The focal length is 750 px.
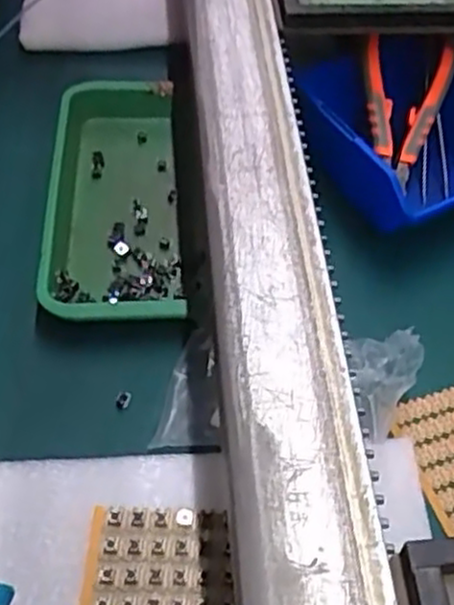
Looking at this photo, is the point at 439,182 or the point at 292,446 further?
the point at 439,182

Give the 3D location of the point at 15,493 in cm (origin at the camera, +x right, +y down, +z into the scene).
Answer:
(-10.2, 9.4, 36.6)

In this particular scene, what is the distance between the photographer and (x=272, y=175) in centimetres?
35.6

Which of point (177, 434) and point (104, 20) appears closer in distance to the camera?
point (177, 434)

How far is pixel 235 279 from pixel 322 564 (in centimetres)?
12.5

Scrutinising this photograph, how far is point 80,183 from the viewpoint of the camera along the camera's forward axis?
52.0 centimetres

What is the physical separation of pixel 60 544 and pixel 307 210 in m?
0.194

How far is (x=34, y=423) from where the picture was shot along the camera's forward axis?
44.1 centimetres

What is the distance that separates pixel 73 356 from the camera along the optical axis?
44.1cm

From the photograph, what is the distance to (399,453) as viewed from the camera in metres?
0.380

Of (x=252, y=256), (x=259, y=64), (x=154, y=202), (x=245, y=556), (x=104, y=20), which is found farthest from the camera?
(x=104, y=20)

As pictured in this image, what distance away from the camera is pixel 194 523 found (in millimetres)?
352

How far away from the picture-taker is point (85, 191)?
1.691 feet

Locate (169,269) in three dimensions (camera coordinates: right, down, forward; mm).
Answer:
(-35, -19, 466)

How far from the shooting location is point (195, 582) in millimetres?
335

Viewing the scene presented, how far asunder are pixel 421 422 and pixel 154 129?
29.1cm

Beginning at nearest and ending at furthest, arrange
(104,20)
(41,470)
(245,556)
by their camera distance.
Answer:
1. (245,556)
2. (41,470)
3. (104,20)

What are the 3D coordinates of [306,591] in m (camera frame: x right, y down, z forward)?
(0.025, 0.092, 0.230)

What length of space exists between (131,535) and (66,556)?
3.1 cm

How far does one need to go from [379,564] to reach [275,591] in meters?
0.037

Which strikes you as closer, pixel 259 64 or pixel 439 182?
pixel 259 64

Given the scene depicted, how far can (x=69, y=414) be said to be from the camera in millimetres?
439

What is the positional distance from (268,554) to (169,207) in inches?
11.94
